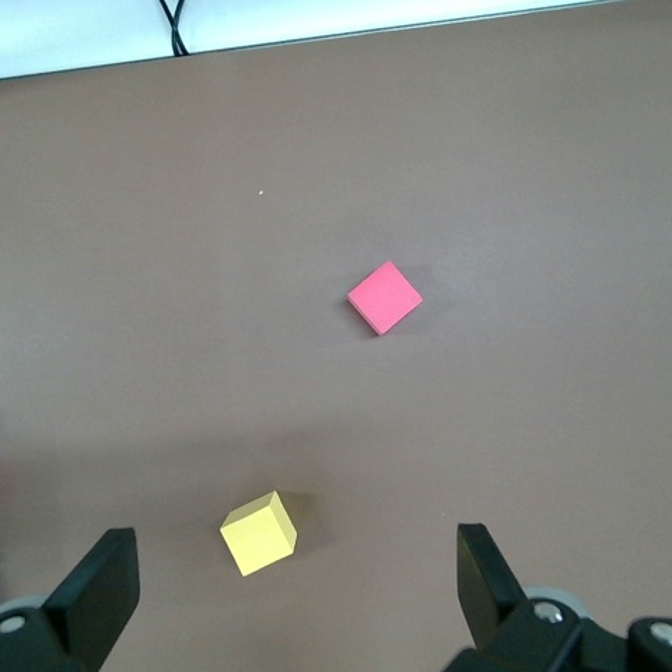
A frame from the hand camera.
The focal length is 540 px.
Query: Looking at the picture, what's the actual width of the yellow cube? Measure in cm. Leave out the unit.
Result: 7.3
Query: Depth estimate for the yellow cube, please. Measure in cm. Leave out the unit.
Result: 59.7
